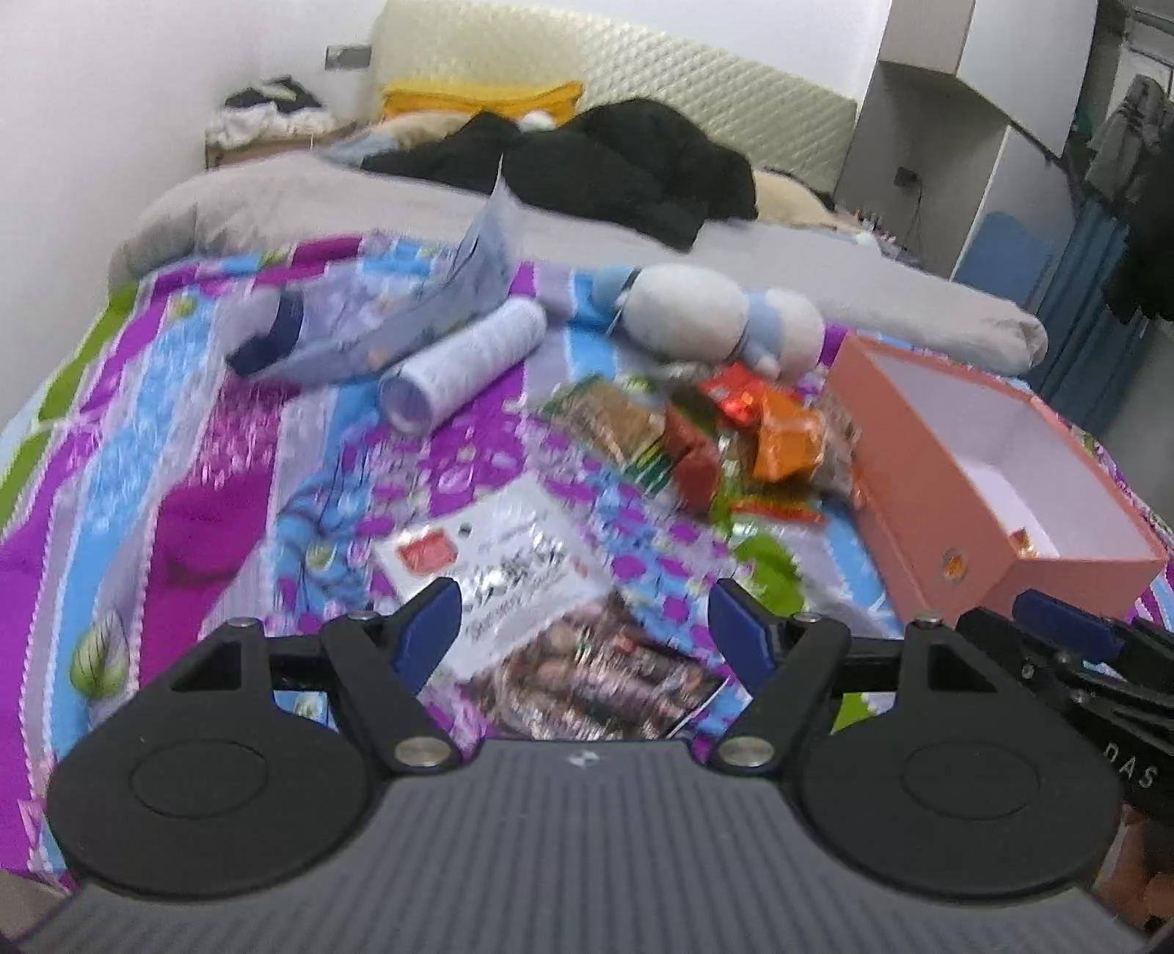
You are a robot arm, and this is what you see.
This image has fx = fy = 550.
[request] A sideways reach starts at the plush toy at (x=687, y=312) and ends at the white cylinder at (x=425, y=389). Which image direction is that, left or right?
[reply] Left
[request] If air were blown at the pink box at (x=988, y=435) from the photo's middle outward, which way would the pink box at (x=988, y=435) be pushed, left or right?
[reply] Right
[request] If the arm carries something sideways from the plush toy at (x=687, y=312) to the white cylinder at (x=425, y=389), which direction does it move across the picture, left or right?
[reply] Left
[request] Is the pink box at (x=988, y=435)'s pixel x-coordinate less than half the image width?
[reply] No
